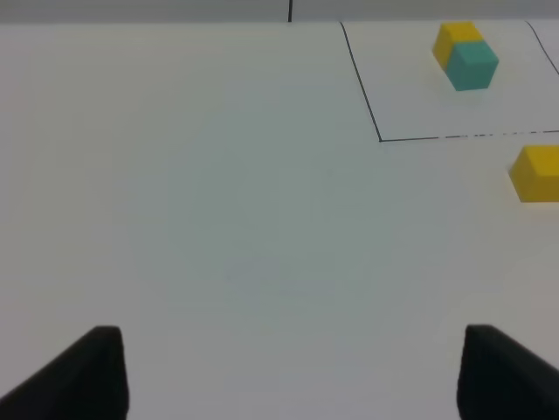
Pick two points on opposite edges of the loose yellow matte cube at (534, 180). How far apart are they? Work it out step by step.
Physical span: about 5.4 cm
Edges: (534, 145), (534, 202)
Span in pixels = 202 - 145 = 57 px
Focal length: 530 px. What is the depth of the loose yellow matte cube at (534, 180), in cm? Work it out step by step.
Depth = focal length * physical span / span in pixels = 530 * 5.4 / 57 = 50.2 cm
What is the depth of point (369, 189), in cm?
51.6
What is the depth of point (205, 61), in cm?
63.8
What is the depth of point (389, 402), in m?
0.385
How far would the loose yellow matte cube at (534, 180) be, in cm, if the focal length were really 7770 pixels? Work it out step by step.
Depth = focal length * physical span / span in pixels = 7770 * 5.4 / 57 = 736.1 cm
